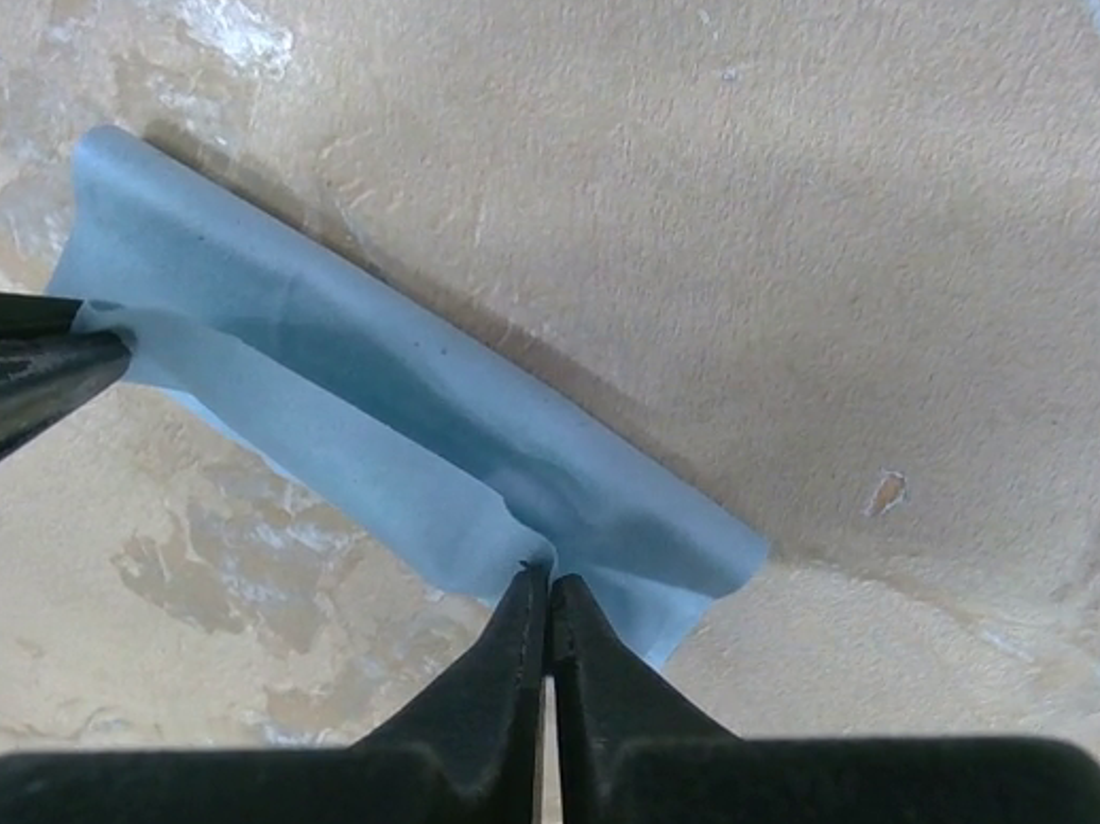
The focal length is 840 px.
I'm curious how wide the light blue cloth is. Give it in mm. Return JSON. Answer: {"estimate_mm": 41}
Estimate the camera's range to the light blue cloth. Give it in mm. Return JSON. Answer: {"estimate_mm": 154}
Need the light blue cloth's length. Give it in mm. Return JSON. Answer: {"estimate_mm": 140}
